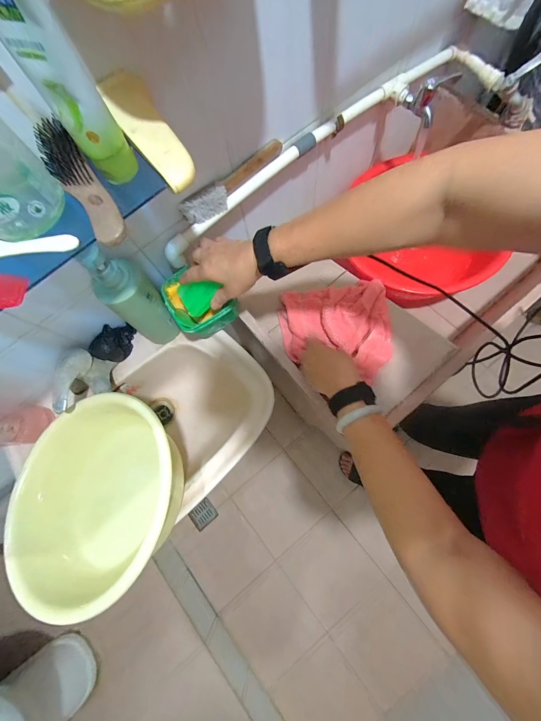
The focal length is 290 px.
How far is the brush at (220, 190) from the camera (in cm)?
47.1
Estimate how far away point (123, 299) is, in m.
0.449
